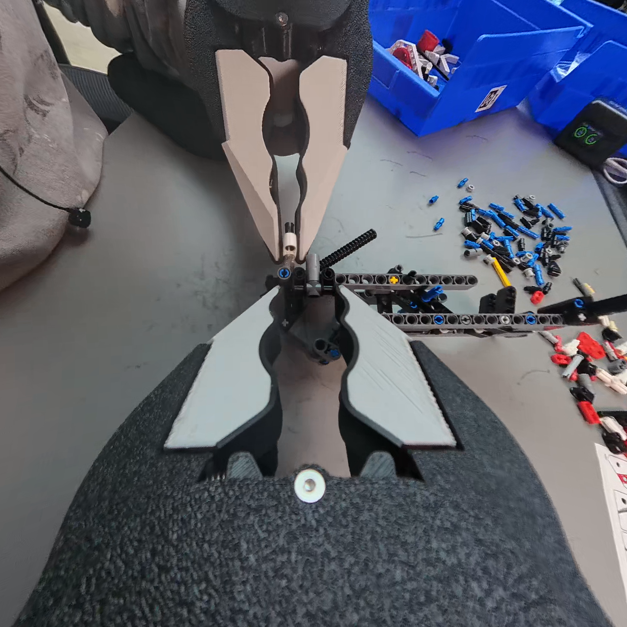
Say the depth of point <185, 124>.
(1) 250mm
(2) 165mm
1

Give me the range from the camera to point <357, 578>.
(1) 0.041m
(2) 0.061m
1

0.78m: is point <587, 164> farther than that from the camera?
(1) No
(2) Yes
1

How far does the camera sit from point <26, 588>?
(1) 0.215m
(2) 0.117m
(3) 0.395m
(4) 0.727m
2

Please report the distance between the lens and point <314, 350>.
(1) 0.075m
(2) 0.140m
2

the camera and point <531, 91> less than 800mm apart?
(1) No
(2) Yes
2

